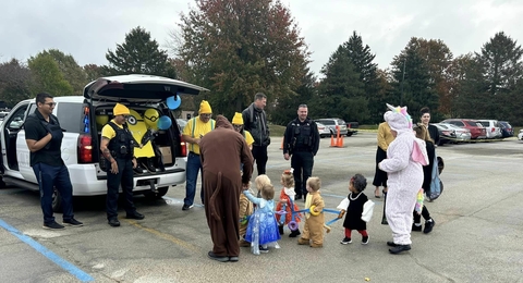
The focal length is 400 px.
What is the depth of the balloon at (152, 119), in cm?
680.1
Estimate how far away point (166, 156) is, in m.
6.77
